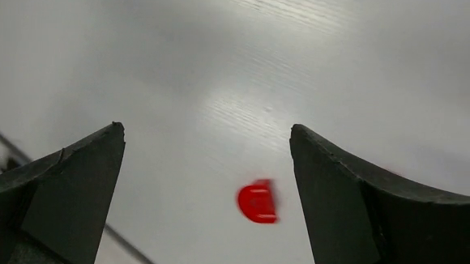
> is the rounded red lego thinner than 2.8 inches across
Reply YES or NO.
YES
